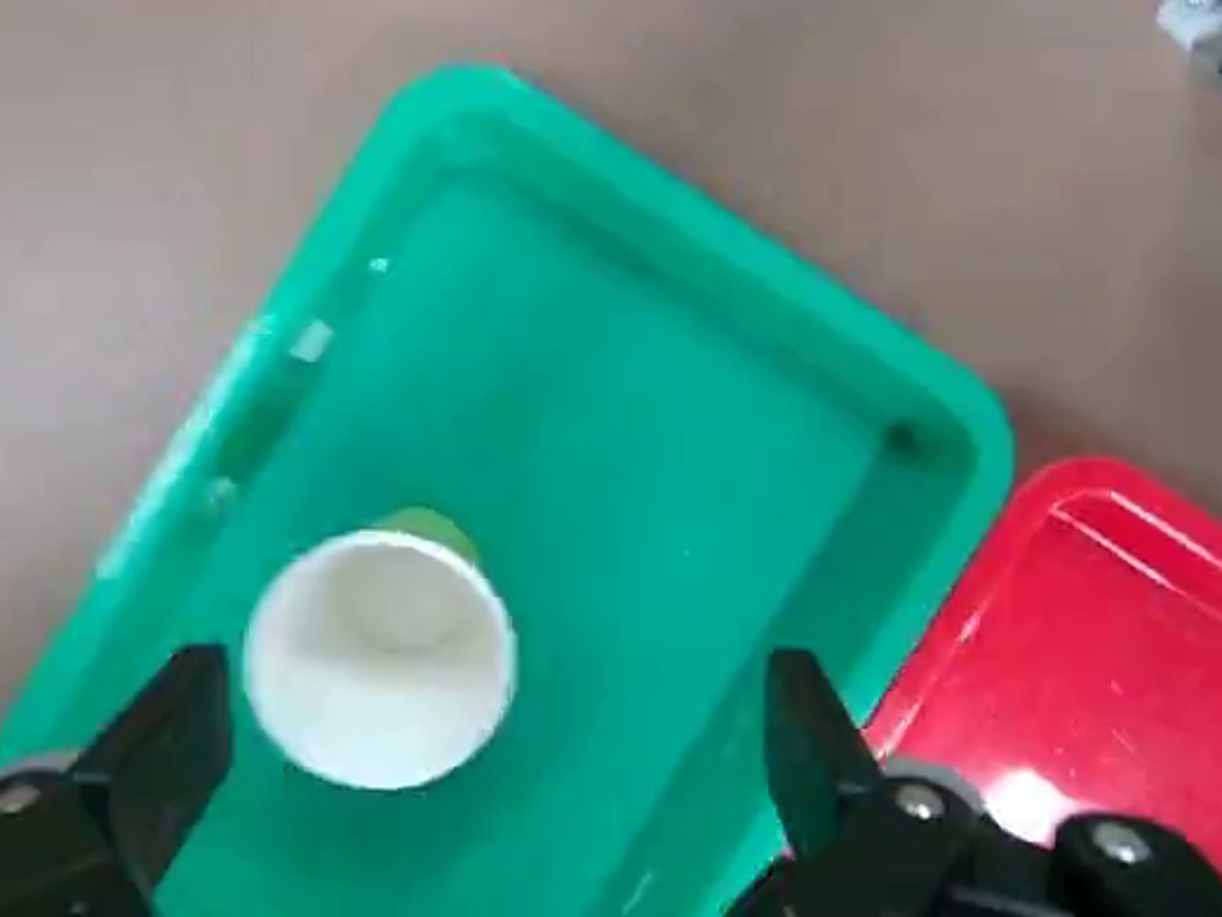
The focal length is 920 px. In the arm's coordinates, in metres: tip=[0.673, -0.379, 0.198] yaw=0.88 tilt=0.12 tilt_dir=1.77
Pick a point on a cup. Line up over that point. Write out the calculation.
Cup: at (414, 715)
Spot straight below the gripper: (499, 482)
Error right in the picture ≈ -0.025 m
Error up in the picture ≈ -0.054 m
Picture right, in the arm's axes = (cos(yaw), sin(yaw)) = (cos(0.88), sin(0.88)) = (0.637, 0.771)
Picture up, in the arm's axes = (-sin(yaw), cos(yaw)) = (-0.771, 0.637)
Move = error right × picture right + error up × picture up = -0.025 × (0.637, 0.771) + (-0.054) × (-0.771, 0.637) = (0.026, -0.054) m
Target = tip + move = (0.673, -0.379) + (0.026, -0.054) = (0.699, -0.433) m
Length of the move = √(0.026² + (-0.054)²) = 0.060 m
Lined up before the move (within 0.02 m)? 0.060 ≥ 0.02, so no
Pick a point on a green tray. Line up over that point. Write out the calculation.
Green tray: at (701, 464)
Spot straight below the gripper: (499, 482)
Error right in the picture ≈ 0.079 m
Error up in the picture ≈ 0.005 m
Picture right, in the arm's axes = (cos(yaw), sin(yaw)) = (cos(0.88), sin(0.88)) = (0.637, 0.771)
Picture up, in the arm's axes = (-sin(yaw), cos(yaw)) = (-0.771, 0.637)
Move = error right × picture right + error up × picture up = 0.079 × (0.637, 0.771) + 0.005 × (-0.771, 0.637) = (0.046, 0.064) m
Target = tip + move = (0.673, -0.379) + (0.046, 0.064) = (0.719, -0.315) m
Length of the move = √(0.046² + 0.064²) = 0.079 m
Lined up before the move (within 0.02 m)? 0.079 ≥ 0.02, so no
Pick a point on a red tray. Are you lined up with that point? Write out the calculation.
Red tray: at (1108, 659)
Spot straight below the gripper: (499, 482)
Error right in the picture ≈ 0.244 m
Error up in the picture ≈ -0.075 m
Picture right, in the arm's axes = (cos(yaw), sin(yaw)) = (cos(0.88), sin(0.88)) = (0.637, 0.771)
Picture up, in the arm's axes = (-sin(yaw), cos(yaw)) = (-0.771, 0.637)
Move = error right × picture right + error up × picture up = 0.244 × (0.637, 0.771) + (-0.075) × (-0.771, 0.637) = (0.213, 0.140) m
Target = tip + move = (0.673, -0.379) + (0.213, 0.140) = (0.886, -0.239) m
Length of the move = √(0.213² + 0.140²) = 0.255 m
Lined up (within 0.02 m)? 0.255 ≥ 0.02, so no
